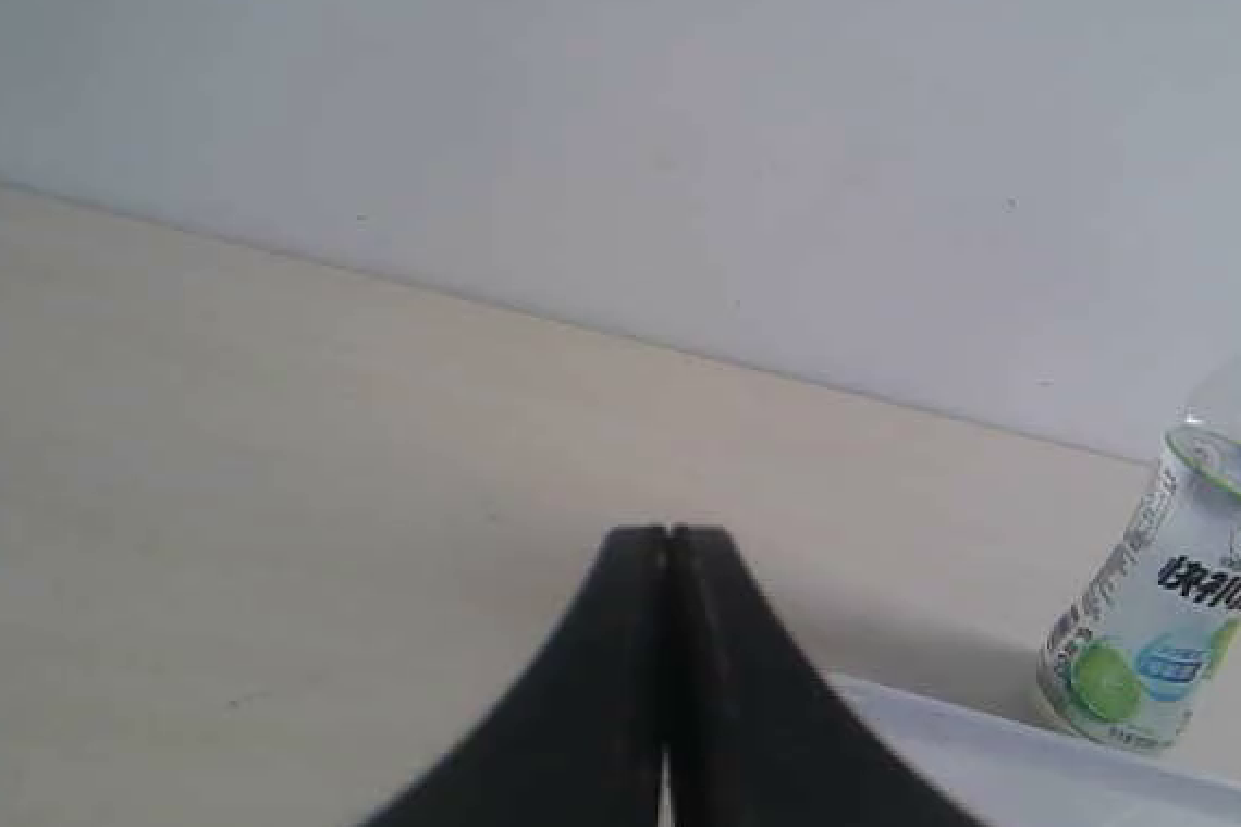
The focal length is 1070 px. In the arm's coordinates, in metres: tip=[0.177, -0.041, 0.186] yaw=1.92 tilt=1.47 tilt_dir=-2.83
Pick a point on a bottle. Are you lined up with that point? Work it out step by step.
Bottle: at (1196, 597)
Going straight down, the gripper lands: below the picture
Offset right in the picture ~ 0.278 m
Offset up in the picture ~ 0.257 m
Picture right, in the arm's axes = (cos(yaw), sin(yaw)) = (cos(1.92), sin(1.92)) = (-0.342, 0.940)
Picture up, in the arm's axes = (-sin(yaw), cos(yaw)) = (-0.940, -0.342)
Move = offset right * picture right + offset up * picture up = 0.278 * (-0.342, 0.940) + 0.257 * (-0.940, -0.342) = (-0.337, 0.173) m
Target = tip + move = (0.177, -0.041) + (-0.337, 0.173) = (-0.160, 0.132) m
Distance to move = sqrt((-0.337)**2 + 0.173**2) = 0.379 m
Lined up (within 0.02 m)? 0.379 >= 0.02, so no
